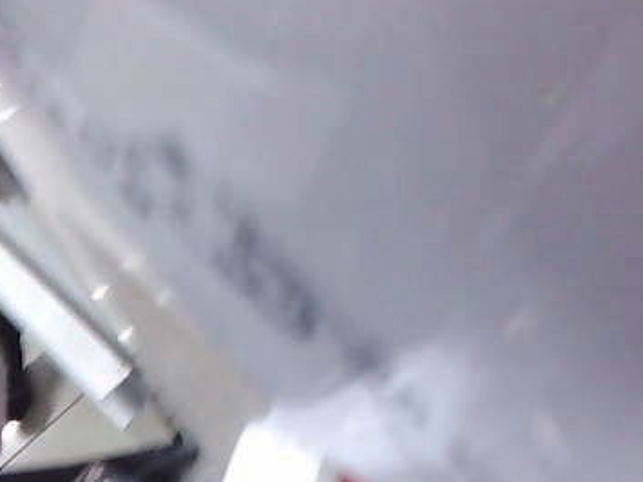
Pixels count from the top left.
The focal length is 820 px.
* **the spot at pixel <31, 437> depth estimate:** 106 centimeters
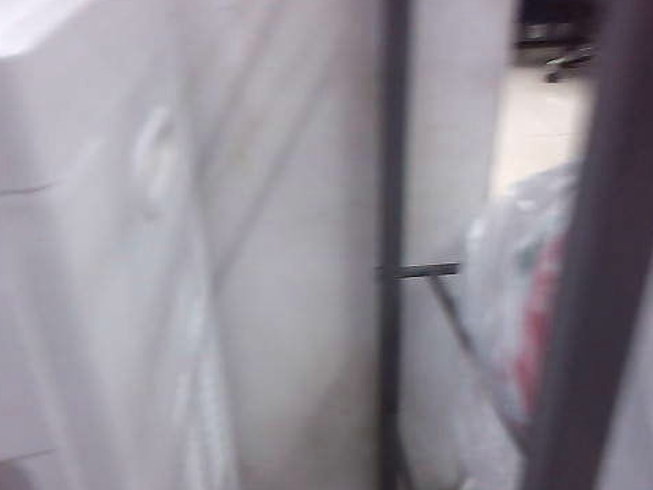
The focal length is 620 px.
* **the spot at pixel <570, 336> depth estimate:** 19 centimeters
